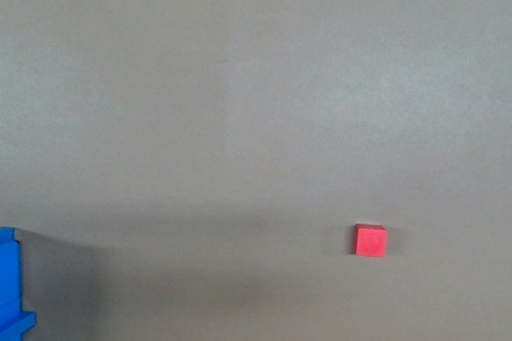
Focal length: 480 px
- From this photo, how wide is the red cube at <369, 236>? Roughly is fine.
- I'd say 4 centimetres.
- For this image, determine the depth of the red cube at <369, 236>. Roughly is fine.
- Looks like 60 centimetres.
